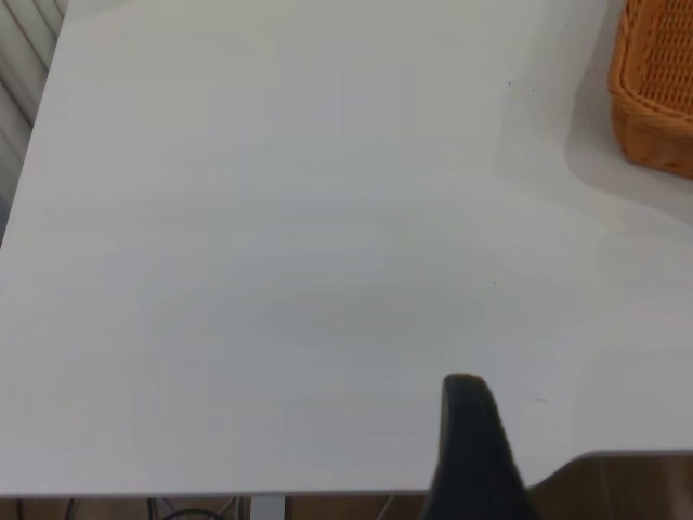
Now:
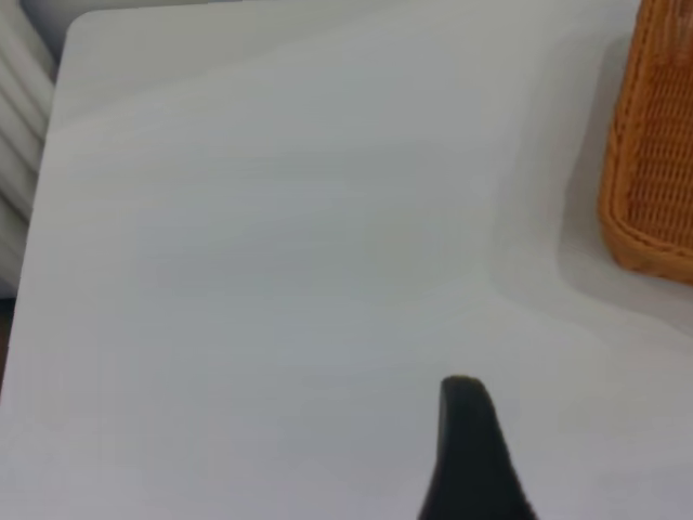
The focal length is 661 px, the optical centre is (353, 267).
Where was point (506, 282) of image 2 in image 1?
[512, 170]
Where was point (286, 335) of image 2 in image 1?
[289, 210]
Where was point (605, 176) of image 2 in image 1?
[616, 54]
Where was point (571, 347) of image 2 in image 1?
[575, 230]
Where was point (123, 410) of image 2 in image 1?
[122, 271]
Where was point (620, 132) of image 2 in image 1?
[632, 16]
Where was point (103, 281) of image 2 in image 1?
[108, 154]
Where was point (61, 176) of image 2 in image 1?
[73, 59]
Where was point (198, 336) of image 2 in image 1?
[201, 207]
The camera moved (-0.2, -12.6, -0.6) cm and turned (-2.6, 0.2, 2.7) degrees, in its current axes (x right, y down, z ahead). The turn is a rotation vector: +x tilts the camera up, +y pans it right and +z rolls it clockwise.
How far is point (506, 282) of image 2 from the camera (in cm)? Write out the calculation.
In image 1: (512, 170)
Lens distortion: small
Corrected for the turn = (512, 170) rotated by (2.6, -0.2, -2.7) degrees = (505, 132)
Parallax in y = 132 − 282 = -150 px
Pixels from centre = 132 − 267 = -135 px
Depth = (focal length × move down − pixels from centre × move ahead) / parallax = (661 × (-12.6) − (-135) × (-0.6)) / (-150) = (-8328.6 − 81) / (-150) = -8409.6 / (-150) = 56.1 cm
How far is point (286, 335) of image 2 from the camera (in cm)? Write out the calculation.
In image 1: (289, 210)
Lens distortion: small
Corrected for the turn = (289, 210) rotated by (2.6, -0.2, -2.7) degrees = (283, 183)
Parallax in y = 183 − 335 = -152 px
Pixels from centre = 183 − 267 = -84 px
Depth = (focal length × move down − pixels from centre × move ahead) / parallax = (661 × (-12.6) − (-84) × (-0.6)) / (-152) = (-8328.6 − 50.4) / (-152) = -8379 / (-152) = 55.1 cm
